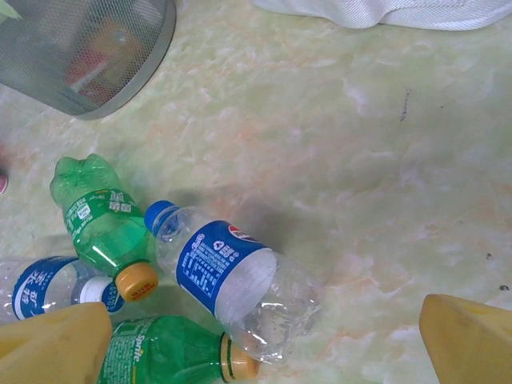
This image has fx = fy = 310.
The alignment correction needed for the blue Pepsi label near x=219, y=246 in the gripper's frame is 26mm left and 42mm down.
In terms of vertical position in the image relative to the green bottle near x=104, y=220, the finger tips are further down.
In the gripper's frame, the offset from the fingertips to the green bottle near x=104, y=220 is 126mm left, 54mm down and 149mm forward.
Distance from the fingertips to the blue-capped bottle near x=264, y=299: 90mm.
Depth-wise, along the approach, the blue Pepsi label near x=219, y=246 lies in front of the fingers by 97mm.
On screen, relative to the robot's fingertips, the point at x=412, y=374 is lower.
